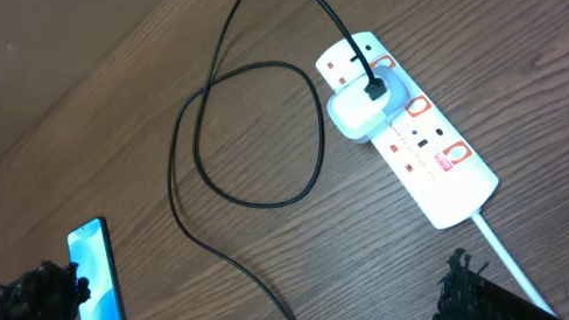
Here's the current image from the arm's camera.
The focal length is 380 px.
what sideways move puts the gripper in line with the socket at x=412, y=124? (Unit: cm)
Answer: right: 13.6 cm
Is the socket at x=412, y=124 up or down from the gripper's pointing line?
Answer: down
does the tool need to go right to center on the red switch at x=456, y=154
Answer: yep
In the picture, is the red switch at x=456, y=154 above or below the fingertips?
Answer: above
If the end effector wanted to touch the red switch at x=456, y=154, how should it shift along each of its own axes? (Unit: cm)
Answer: right: 16.7 cm / down: 7.0 cm / forward: 22.3 cm
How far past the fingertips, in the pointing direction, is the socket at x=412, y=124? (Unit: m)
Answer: approx. 0.252 m
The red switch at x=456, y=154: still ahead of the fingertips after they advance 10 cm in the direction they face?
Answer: yep
